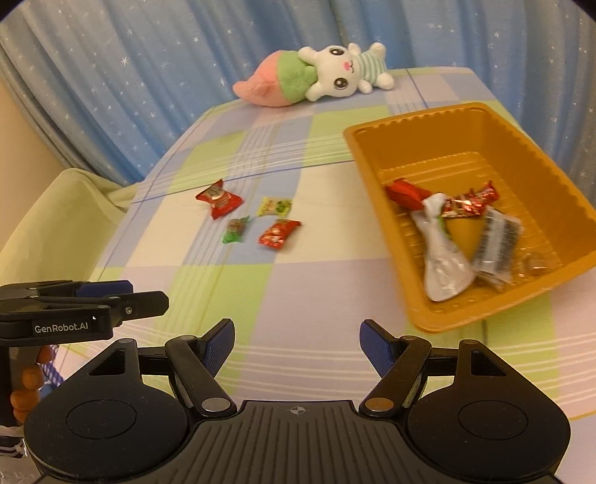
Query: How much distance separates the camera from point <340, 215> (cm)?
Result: 32.5 centimetres, roughly.
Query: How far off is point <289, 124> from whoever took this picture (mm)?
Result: It's roughly 510 millimetres from the lens.
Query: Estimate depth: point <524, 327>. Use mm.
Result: I'd estimate 177 millimetres.
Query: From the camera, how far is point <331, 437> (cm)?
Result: Maybe 4.7 centimetres.
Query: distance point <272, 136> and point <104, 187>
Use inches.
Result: It's about 45.3 inches.
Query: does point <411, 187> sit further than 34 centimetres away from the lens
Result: no
